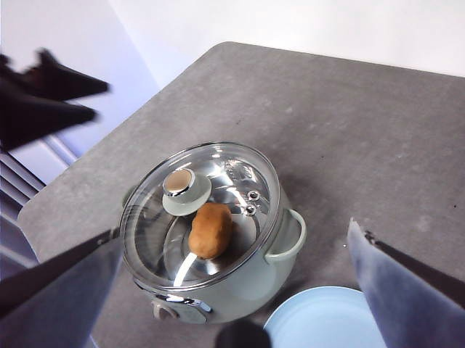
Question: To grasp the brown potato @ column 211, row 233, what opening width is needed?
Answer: ~5.8 cm.

